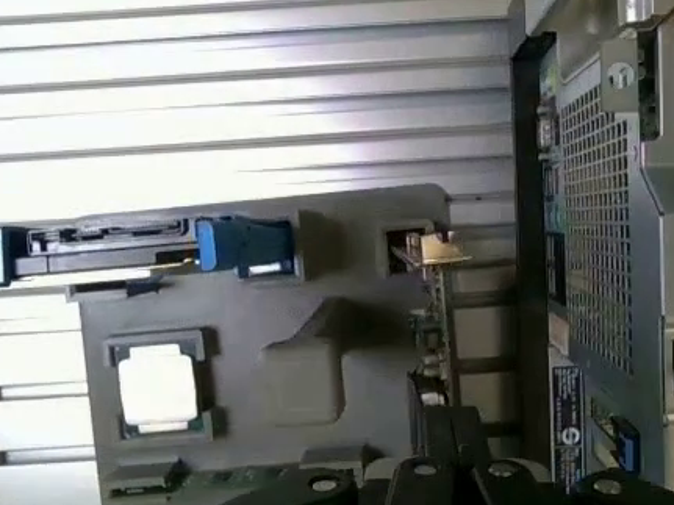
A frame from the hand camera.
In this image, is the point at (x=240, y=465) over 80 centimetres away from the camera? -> nope
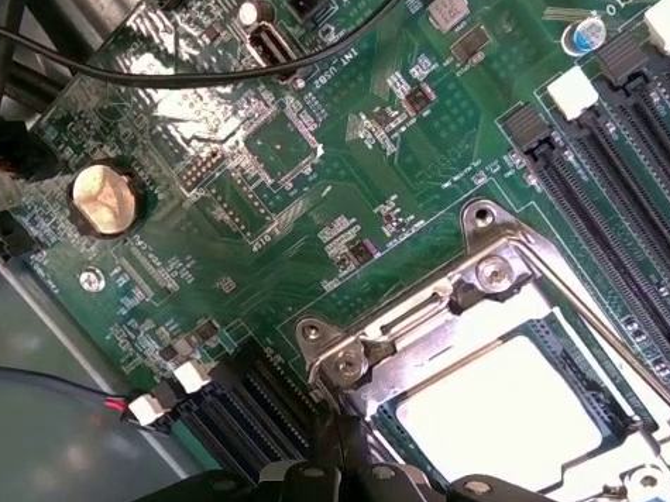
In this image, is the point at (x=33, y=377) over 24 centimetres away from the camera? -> nope
